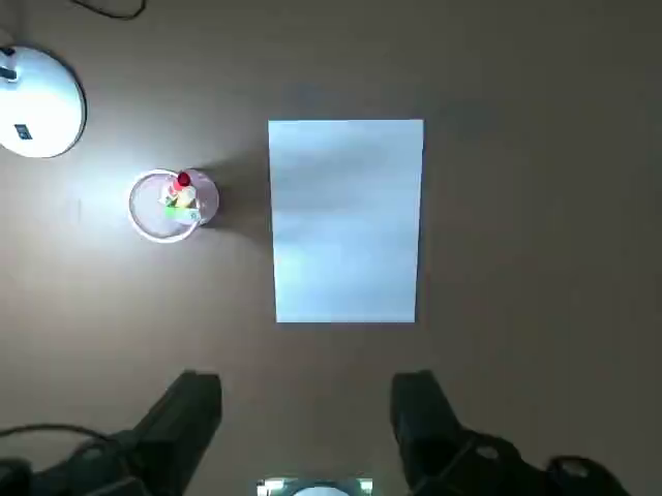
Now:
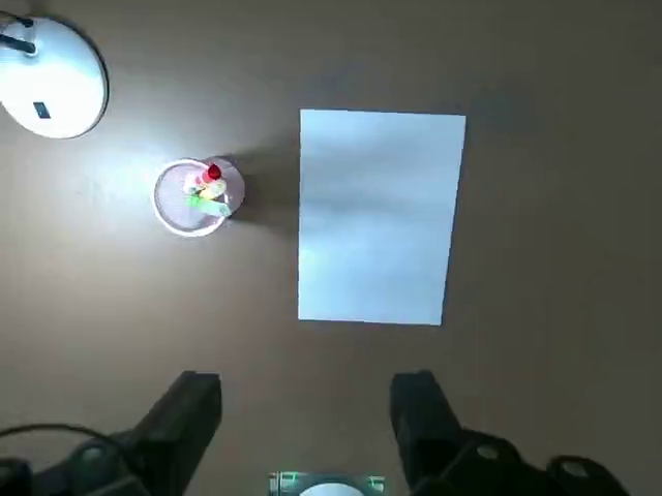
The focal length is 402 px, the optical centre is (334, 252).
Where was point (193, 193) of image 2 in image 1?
[169, 204]
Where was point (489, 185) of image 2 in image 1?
[450, 185]
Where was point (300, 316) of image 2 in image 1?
[278, 319]
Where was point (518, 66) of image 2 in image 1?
[468, 73]
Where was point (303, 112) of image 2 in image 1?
[271, 123]
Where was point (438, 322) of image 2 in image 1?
[412, 320]
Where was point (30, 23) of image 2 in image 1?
[11, 52]
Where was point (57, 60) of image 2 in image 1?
[37, 85]
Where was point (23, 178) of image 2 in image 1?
[6, 197]
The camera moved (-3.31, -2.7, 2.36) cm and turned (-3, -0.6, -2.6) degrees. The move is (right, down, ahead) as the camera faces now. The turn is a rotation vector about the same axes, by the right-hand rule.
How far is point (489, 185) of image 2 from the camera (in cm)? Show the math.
Same point in image 1: (450, 185)
Lens distortion: small
Without the rotation = (450, 185) rotated by (3, 0.6, 2.6) degrees = (459, 168)
Parallax in x = 459 - 489 = -30 px
Pixels from centre = 459 - 334 = 125 px
Depth = (focal length * move right - pixels from centre * move ahead) / parallax = (402 * (-3.31) - 125 * 2.36) / (-30) = (-1330.62 - 295) / (-30) = -1625.62 / (-30) = 54.2 cm
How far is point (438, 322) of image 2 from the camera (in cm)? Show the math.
Same point in image 1: (412, 320)
Lens distortion: small
Without the rotation = (412, 320) rotated by (3, 0.6, 2.6) degrees = (413, 302)
Parallax in x = 413 - 438 = -25 px
Pixels from centre = 413 - 334 = 79 px
Depth = (focal length * move right - pixels from centre * move ahead) / parallax = (402 * (-3.31) - 79 * 2.36) / (-25) = (-1330.62 - 186.44) / (-25) = -1517.06 / (-25) = 60.7 cm
